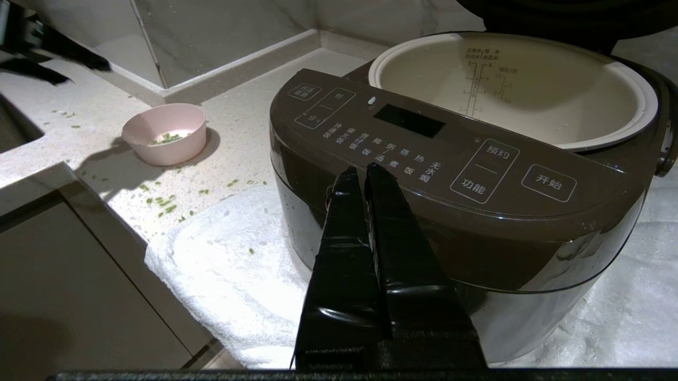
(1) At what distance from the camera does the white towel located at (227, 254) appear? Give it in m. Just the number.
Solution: 0.373
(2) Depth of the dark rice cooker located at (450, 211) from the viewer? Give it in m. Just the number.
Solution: 0.160
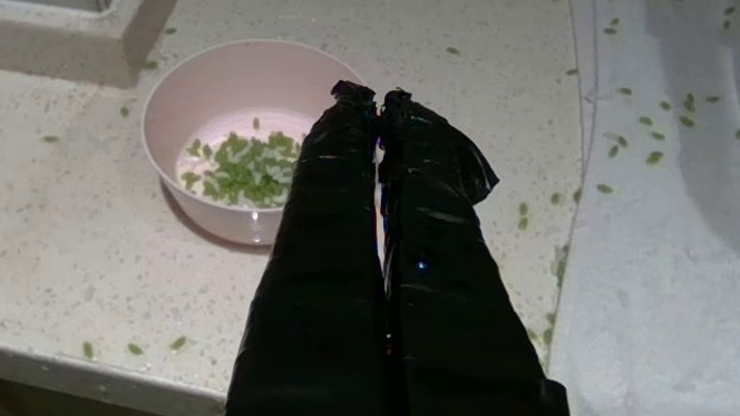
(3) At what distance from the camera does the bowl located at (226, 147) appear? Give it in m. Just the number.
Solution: 0.401
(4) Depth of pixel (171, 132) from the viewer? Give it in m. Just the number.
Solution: 0.385
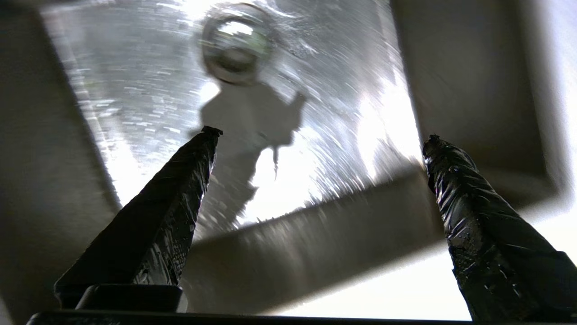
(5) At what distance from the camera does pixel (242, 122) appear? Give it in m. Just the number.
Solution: 0.457
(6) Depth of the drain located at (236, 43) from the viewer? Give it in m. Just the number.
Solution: 0.440
